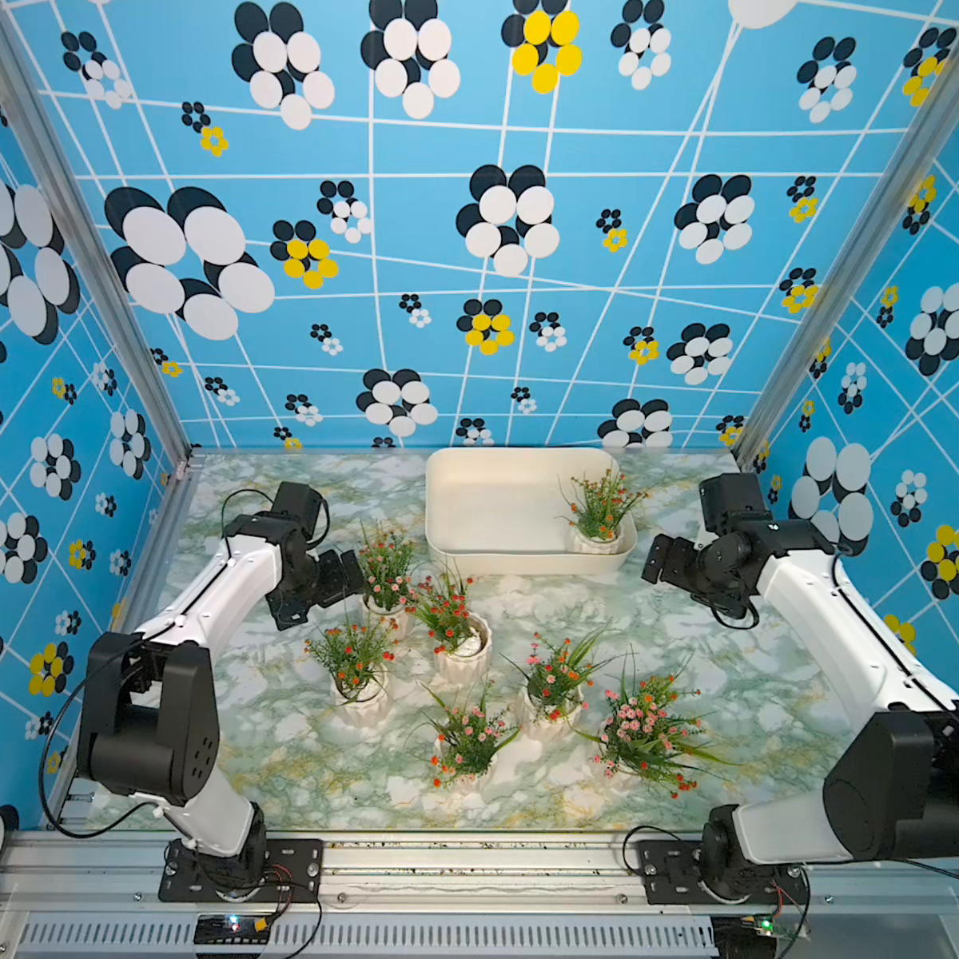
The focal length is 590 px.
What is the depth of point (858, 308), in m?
0.943
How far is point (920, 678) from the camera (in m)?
0.453
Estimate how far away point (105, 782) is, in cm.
46.8
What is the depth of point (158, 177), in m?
0.858
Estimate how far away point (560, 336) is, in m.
1.064
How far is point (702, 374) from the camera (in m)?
1.123
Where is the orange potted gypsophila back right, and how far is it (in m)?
(601, 504), 0.997 m
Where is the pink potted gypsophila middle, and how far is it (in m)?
(552, 699), 0.785 m
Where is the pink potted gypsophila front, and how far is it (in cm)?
(469, 736), 73.6 cm
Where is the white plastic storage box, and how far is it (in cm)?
(494, 513), 111.8 cm
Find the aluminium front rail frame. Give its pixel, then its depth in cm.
(385, 895), 74.5 cm
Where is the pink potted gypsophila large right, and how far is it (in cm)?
(647, 733), 71.6 cm
